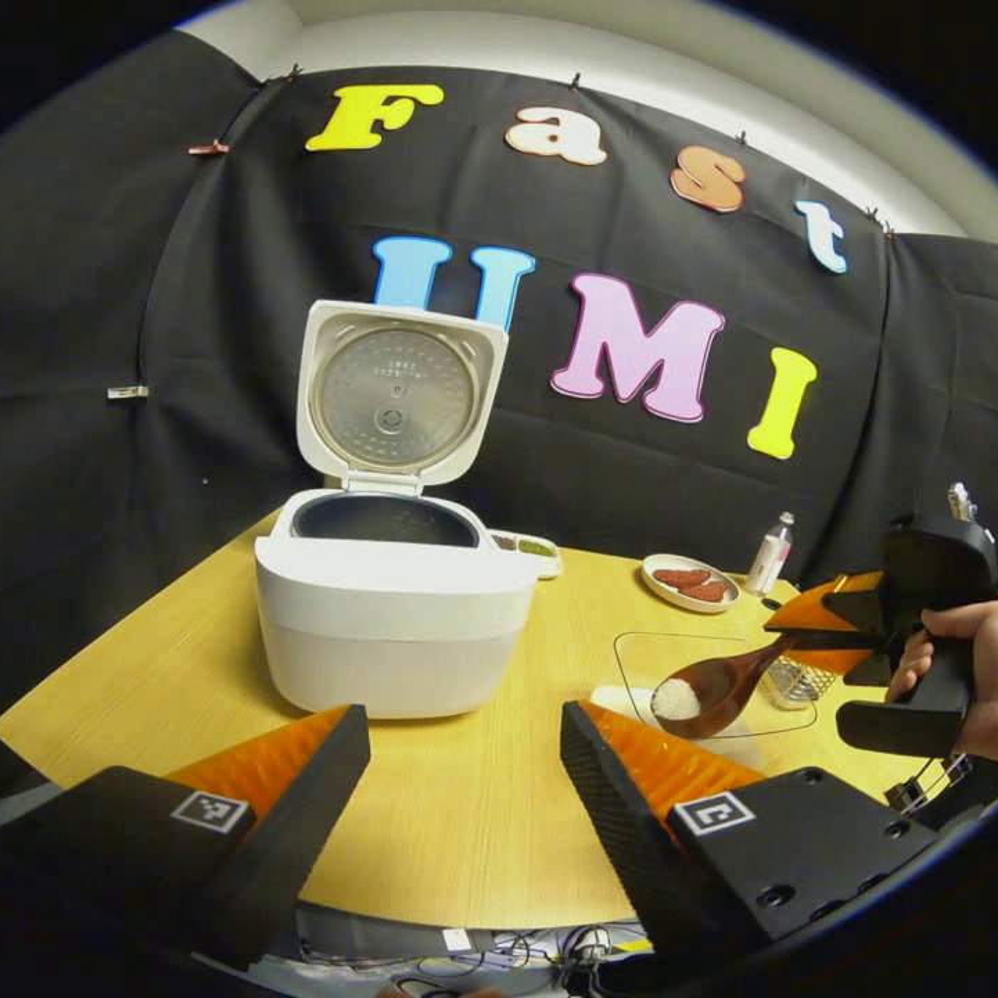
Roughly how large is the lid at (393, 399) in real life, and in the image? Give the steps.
Physical size ≈ 23.3 cm
Edge pixels: (298, 390), (489, 409)
Size in pixels = √((489 - 298)² + (409 - 390)²) = 192 px
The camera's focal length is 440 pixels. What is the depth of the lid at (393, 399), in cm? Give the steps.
Distance = focal length × physical size / size in pixels = 440 × 23.3 / 192 = 53.4 cm
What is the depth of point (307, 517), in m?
0.462
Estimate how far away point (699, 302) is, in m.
0.728
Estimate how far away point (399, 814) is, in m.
0.253
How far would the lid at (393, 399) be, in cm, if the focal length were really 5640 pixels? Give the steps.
Distance = focal length × physical size / size in pixels = 5640 × 23.3 / 192 = 684.4 cm
